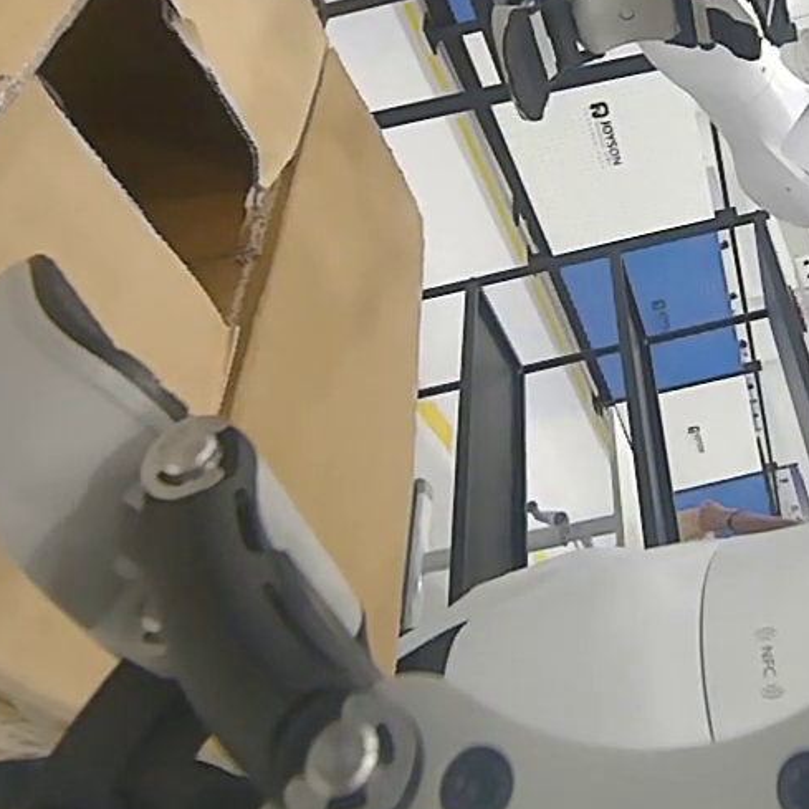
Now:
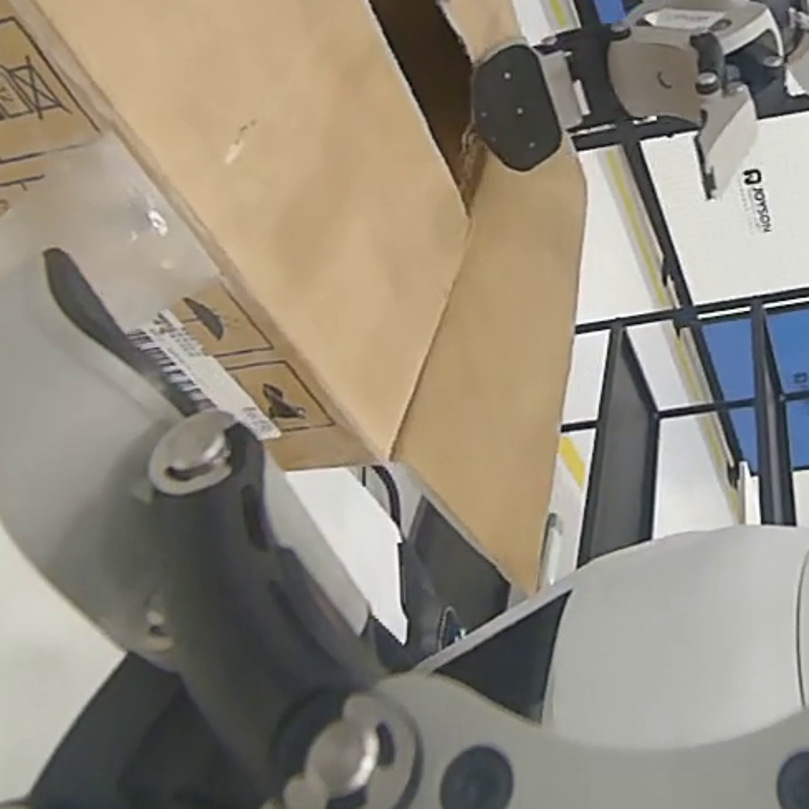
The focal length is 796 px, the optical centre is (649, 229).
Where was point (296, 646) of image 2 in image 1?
on the gripper
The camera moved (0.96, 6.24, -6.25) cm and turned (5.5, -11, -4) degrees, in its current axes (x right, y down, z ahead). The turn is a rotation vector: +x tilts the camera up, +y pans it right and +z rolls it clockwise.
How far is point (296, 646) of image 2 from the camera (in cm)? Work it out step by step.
Match in image 1: it moves with the camera, so can't triangulate
Depth by eye ≈ 6.5 cm
